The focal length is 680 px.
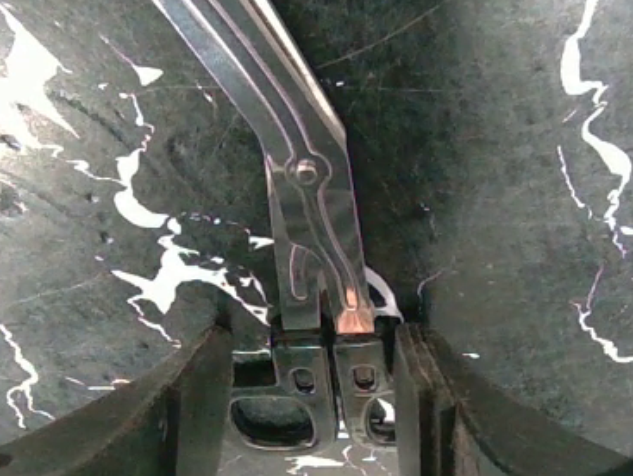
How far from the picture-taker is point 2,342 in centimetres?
15.4

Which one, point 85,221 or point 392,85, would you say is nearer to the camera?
point 392,85

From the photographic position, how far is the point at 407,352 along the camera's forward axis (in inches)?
4.93

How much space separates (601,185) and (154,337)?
98 millimetres

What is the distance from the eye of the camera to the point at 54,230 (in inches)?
5.16

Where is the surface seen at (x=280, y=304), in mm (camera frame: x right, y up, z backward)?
(-7, -14, -141)

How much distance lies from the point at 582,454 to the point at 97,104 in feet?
0.291

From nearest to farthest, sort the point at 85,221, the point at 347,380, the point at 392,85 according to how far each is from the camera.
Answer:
the point at 392,85
the point at 85,221
the point at 347,380

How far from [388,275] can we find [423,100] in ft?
0.131

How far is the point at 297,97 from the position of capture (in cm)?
10.9

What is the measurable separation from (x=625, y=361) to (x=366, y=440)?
0.068 m

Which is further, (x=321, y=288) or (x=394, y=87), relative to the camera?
(x=321, y=288)

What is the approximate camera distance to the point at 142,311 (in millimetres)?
146

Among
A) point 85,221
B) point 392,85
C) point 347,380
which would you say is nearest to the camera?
point 392,85

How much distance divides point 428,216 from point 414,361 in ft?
0.090

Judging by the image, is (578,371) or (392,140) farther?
(578,371)

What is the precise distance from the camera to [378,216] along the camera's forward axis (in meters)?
0.127

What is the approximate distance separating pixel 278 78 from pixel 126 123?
0.090 feet

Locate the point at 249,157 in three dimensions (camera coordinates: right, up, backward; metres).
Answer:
(-0.012, 0.014, -0.119)

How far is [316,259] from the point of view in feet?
0.432

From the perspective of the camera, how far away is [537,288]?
13.9cm

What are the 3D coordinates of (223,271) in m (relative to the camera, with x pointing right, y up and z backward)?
(-0.019, -0.007, -0.138)

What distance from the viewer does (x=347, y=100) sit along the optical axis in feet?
0.364
